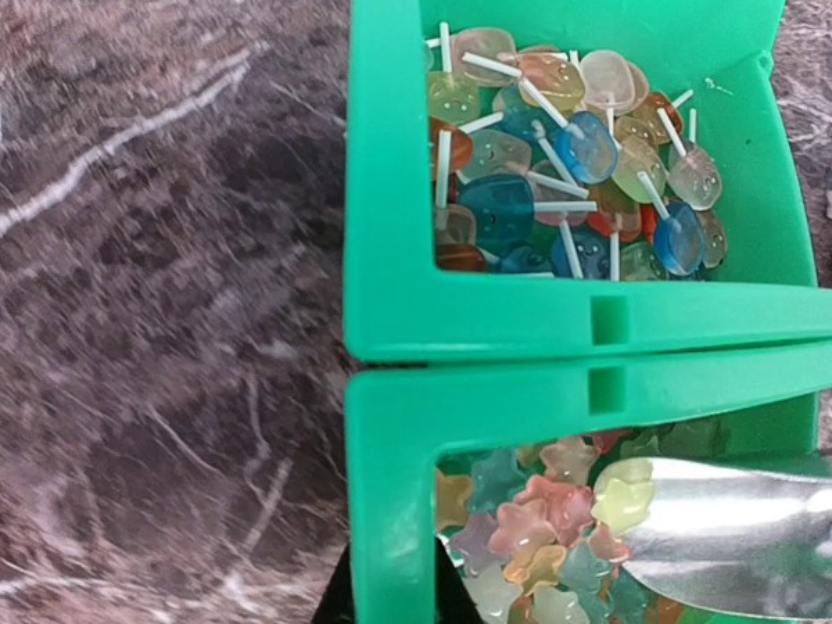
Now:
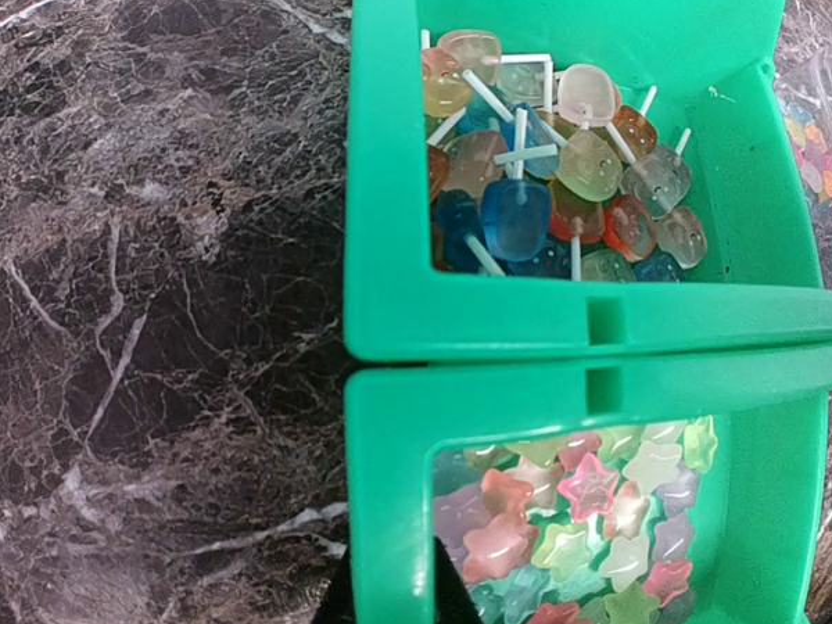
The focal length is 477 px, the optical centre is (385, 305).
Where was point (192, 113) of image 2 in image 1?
[308, 271]
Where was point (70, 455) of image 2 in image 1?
[230, 564]
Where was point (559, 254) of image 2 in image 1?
hidden
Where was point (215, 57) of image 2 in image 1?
[321, 208]
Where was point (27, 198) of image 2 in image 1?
[159, 352]
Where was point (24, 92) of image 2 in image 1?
[131, 240]
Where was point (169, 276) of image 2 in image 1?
[308, 427]
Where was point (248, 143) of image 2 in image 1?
hidden
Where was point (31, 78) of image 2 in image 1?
[136, 226]
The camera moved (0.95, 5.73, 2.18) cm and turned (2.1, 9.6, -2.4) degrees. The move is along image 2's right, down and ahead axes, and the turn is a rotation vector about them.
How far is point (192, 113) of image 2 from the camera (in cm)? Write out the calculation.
In image 1: (308, 271)
Lens distortion: too large to triangulate
Estimated depth ≈ 14.4 cm
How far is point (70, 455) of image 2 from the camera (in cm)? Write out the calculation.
In image 1: (230, 564)
Lens distortion: too large to triangulate
Estimated depth ≈ 12.5 cm
